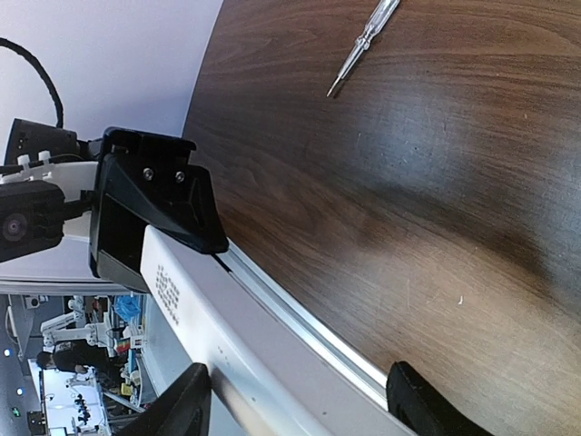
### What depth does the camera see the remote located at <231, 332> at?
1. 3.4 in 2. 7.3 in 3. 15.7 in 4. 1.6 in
1.

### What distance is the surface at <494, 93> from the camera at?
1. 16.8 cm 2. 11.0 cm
1.

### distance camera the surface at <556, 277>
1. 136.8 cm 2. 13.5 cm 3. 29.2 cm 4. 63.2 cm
2.

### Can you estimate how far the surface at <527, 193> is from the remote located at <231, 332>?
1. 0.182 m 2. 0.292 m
1.

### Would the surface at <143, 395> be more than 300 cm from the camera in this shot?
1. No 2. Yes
1.

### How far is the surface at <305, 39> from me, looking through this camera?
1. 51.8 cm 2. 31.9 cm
2.

